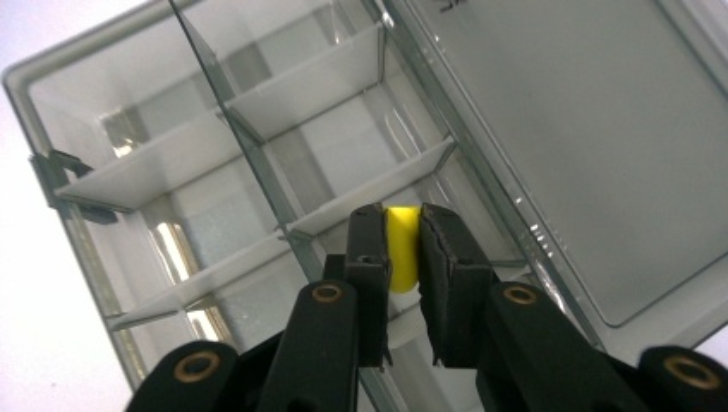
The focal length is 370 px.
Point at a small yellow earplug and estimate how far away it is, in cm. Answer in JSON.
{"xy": [402, 215], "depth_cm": 8.9}
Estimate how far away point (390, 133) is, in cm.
16.5
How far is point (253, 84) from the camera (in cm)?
17.2
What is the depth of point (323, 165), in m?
0.165
